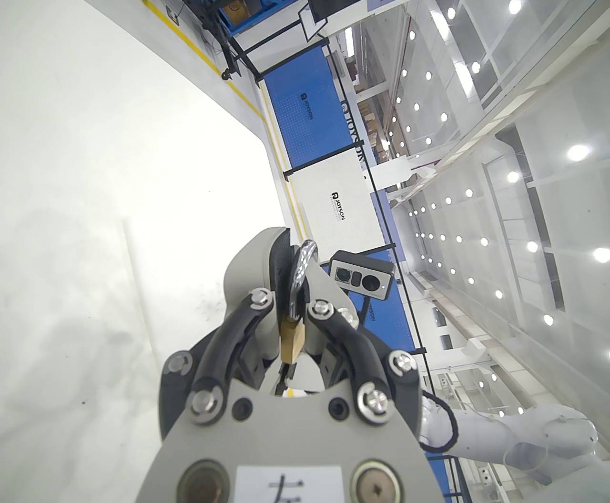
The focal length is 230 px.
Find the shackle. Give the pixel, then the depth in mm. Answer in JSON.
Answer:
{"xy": [302, 263], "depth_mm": 115}

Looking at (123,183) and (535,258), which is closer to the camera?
(123,183)

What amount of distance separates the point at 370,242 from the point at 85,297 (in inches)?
121.98

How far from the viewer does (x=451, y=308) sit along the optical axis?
5842 mm

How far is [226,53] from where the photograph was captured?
2.10 meters

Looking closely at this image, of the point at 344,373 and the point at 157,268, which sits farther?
the point at 157,268

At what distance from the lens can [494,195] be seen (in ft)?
14.27

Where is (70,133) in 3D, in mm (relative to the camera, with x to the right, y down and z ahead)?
(-216, -113, 201)

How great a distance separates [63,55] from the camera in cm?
19.9

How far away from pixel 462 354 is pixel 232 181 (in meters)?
6.87

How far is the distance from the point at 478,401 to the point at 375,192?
5840mm

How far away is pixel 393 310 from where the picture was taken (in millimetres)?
2960

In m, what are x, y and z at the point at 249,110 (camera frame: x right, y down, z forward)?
(-0.553, -1.689, 2.673)

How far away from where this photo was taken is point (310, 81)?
299.7cm

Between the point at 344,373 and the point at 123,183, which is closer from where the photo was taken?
the point at 344,373

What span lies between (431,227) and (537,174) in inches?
109.90

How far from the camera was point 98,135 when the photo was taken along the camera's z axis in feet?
0.74

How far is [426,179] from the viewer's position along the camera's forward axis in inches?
213.98
